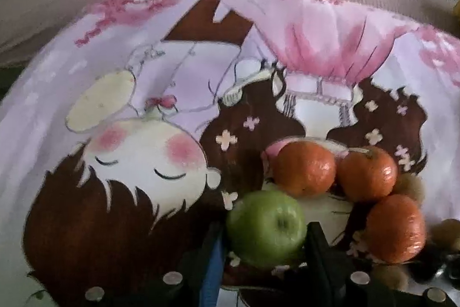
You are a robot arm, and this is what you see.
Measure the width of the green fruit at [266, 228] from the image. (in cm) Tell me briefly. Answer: 3.7 cm
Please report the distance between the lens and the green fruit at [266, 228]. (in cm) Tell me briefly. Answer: It's 10.9 cm away.
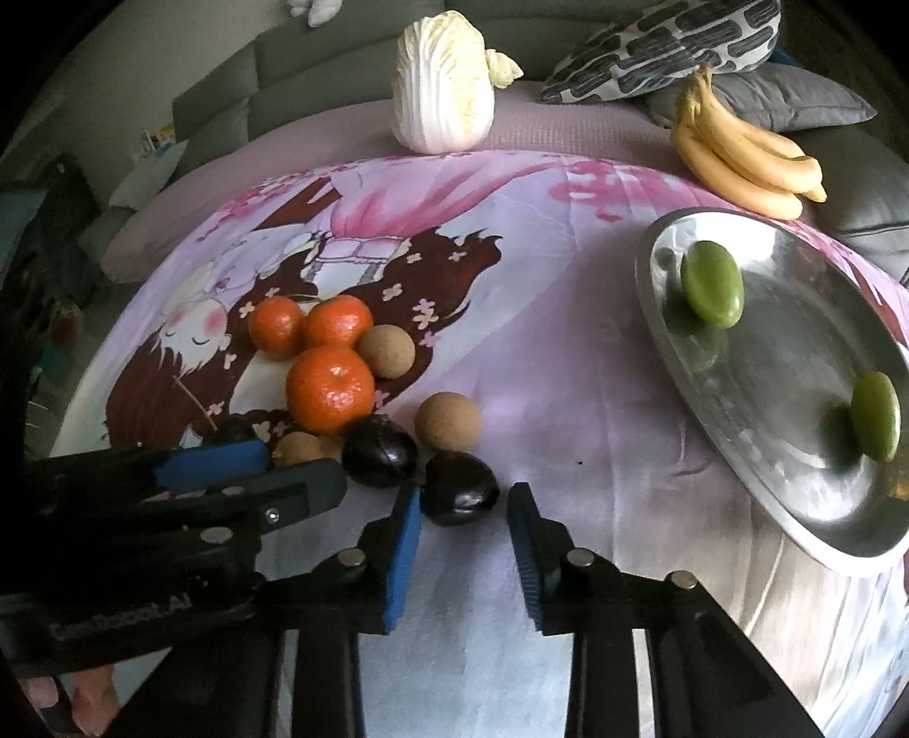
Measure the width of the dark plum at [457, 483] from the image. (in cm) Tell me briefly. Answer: 2.8 cm
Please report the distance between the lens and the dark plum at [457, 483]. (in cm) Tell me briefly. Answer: It's 12.0 cm away.
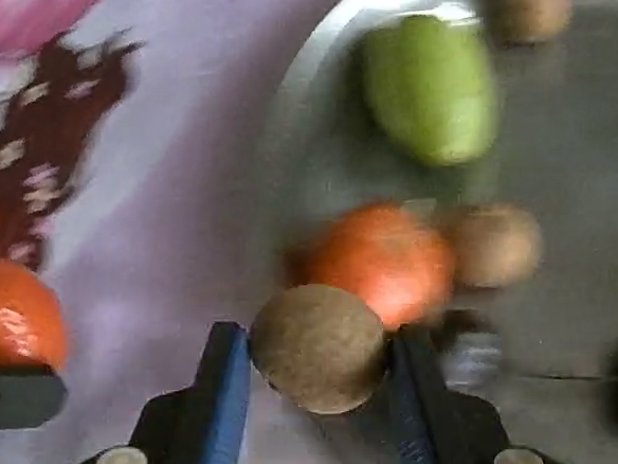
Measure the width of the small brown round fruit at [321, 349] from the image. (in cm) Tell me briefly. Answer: 2.7 cm
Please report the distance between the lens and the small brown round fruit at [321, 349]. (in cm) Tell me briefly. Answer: It's 11.6 cm away.
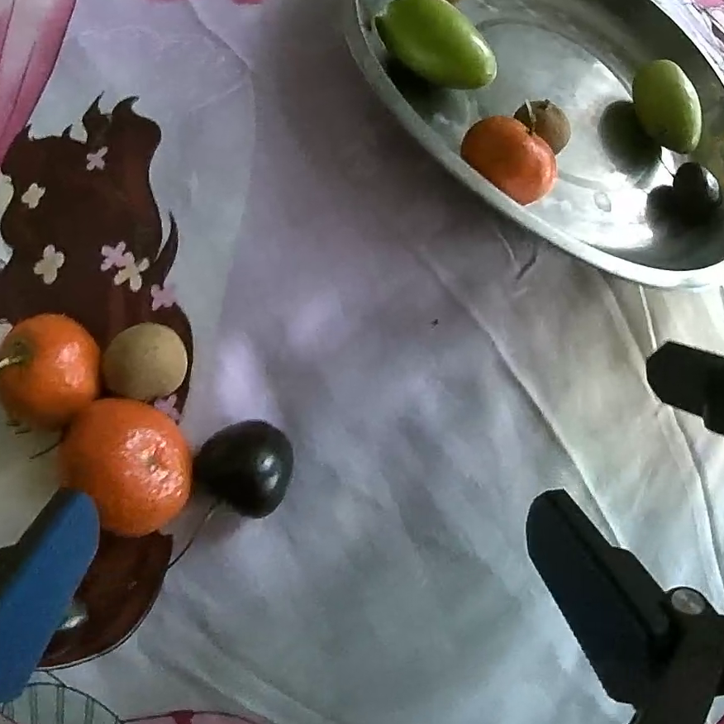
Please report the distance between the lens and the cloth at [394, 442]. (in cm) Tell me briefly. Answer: It's 16.7 cm away.
